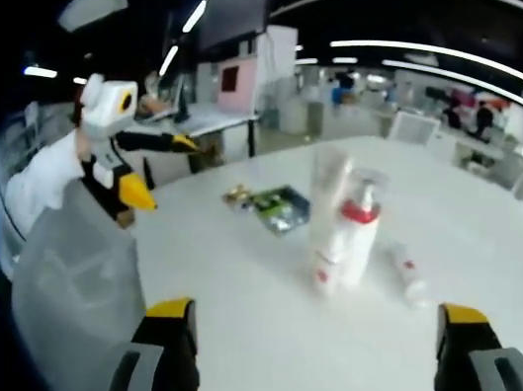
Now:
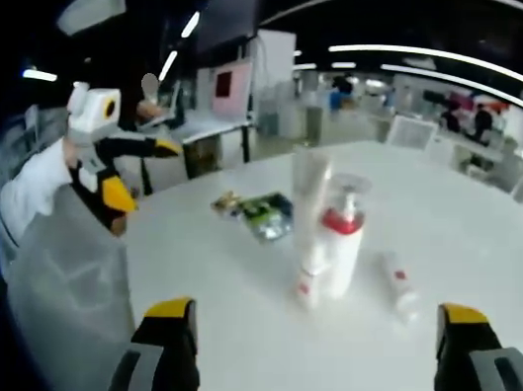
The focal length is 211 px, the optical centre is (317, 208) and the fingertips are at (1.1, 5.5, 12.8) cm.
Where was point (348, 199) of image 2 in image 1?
[366, 191]
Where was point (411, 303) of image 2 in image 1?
[419, 291]
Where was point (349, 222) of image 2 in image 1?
[367, 213]
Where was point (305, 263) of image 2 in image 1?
[324, 251]
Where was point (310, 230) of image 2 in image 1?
[330, 220]
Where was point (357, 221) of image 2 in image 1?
[374, 212]
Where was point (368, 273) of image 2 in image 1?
[380, 262]
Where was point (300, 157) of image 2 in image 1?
[320, 151]
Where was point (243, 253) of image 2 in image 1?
[254, 244]
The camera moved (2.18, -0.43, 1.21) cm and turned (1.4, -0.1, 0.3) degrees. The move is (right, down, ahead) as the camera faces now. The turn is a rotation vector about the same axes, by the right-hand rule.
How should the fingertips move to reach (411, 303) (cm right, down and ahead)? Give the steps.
Same point in image 1: (419, 291)
Lens distortion: too large to triangulate
Depth by eye: about 23.7 cm
Right of the camera: about 12.4 cm
Down from the camera: about 12.6 cm
Offset = (right, down, depth) - fingertips = (12.4, 12.6, 23.7) - (1.1, 5.5, 12.8) = (11.3, 7.1, 10.9) cm
Between the fingers? no
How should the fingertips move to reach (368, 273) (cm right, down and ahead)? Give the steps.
Same point in image 1: (380, 262)
Lens distortion: too large to triangulate
Depth by eye: about 31.6 cm
Right of the camera: about 8.1 cm
Down from the camera: about 10.3 cm
Offset = (right, down, depth) - fingertips = (8.1, 10.3, 31.6) - (1.1, 5.5, 12.8) = (7.0, 4.8, 18.8) cm
Between the fingers? no
